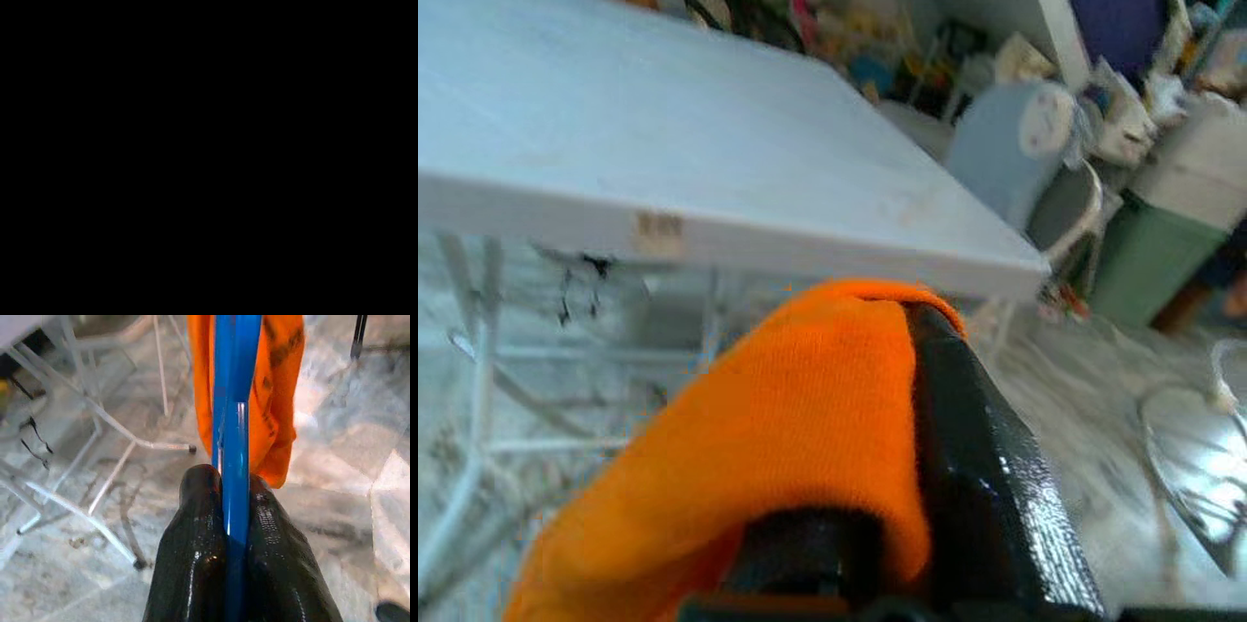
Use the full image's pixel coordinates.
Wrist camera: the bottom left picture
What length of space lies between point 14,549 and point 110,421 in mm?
632

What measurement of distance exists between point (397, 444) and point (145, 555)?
3.062 feet

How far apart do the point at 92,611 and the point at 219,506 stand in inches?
36.22

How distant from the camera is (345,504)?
81.5 centimetres

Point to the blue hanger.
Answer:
[234,411]

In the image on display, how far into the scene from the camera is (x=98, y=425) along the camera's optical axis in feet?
3.495

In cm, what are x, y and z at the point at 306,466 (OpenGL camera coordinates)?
(34.8, 0.1, -91.7)

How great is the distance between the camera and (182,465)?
104.3cm

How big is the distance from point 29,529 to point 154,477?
1.750 feet

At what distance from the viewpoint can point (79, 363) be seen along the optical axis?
0.809m

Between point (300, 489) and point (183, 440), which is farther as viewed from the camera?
point (183, 440)

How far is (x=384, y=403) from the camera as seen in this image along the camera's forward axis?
1.010 metres

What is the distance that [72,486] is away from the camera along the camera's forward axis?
1114 mm

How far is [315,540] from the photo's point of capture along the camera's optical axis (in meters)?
0.765

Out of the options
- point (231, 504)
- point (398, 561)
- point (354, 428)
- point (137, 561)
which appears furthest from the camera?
point (354, 428)

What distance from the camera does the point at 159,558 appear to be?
6.1cm

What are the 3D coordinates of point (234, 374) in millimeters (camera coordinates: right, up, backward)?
(8, 26, -73)
